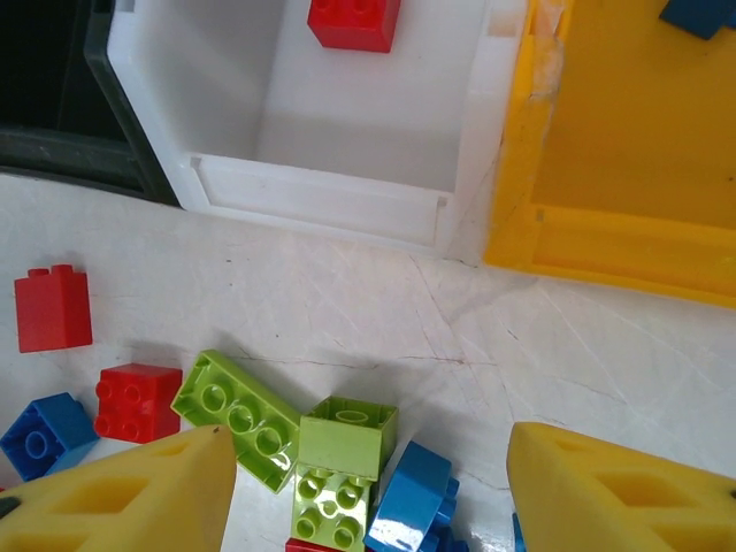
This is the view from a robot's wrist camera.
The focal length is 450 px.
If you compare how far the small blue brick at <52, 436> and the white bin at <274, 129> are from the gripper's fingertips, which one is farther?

The small blue brick.

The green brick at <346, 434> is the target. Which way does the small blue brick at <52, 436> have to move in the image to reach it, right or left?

Right.

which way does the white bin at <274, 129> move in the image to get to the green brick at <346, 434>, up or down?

Down.

